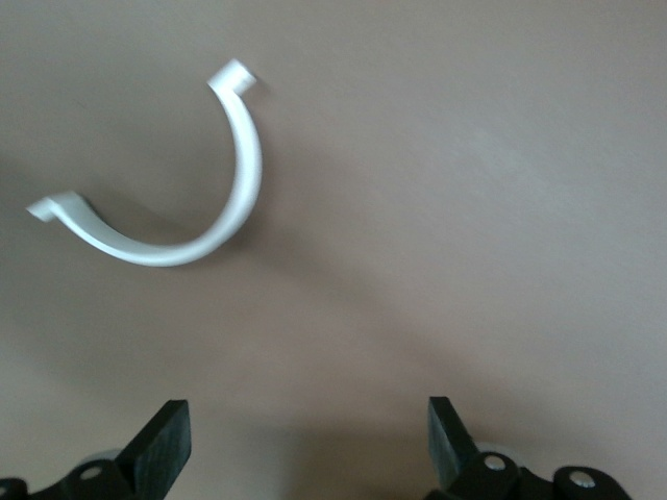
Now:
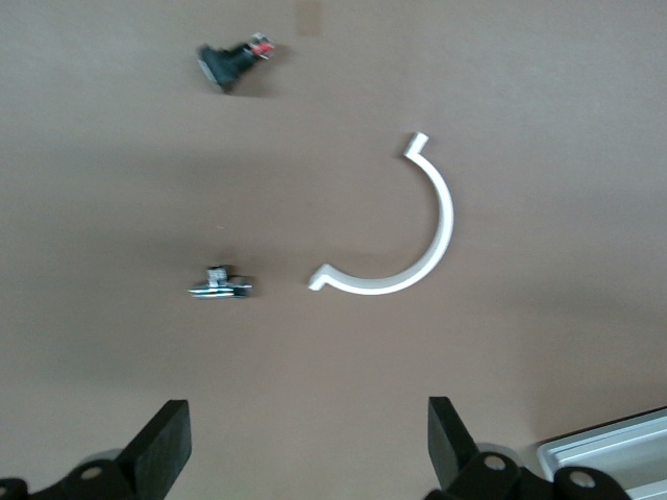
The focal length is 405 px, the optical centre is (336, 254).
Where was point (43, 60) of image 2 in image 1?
out of view
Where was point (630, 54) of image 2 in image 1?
[532, 84]
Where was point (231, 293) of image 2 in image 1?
out of view
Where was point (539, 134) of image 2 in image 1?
[397, 138]
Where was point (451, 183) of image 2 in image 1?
[271, 153]
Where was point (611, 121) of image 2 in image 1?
[487, 159]
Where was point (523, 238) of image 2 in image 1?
[339, 263]
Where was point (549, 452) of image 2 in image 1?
out of view
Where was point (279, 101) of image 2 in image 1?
out of view
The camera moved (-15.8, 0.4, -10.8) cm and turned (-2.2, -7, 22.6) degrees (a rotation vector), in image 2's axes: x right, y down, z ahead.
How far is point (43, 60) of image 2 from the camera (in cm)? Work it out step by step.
In image 1: out of view, so can't triangulate
Depth by eye ≈ 38.9 cm
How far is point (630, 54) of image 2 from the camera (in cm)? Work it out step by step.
In image 1: (532, 84)
Lens distortion: small
Corrected for the turn = (532, 84) rotated by (2.2, 7, -22.6) degrees = (508, -23)
Shift in x = 508 − 630 = -122 px
Pixels from centre = 508 − 336 = 172 px
Depth = (focal length × move right − pixels from centre × move ahead) / shift = (405 × (-15.8) − 172 × (-10.8)) / (-122) = (-6399 − (-1857.6)) / (-122) = -4541.4 / (-122) = 37.2 cm
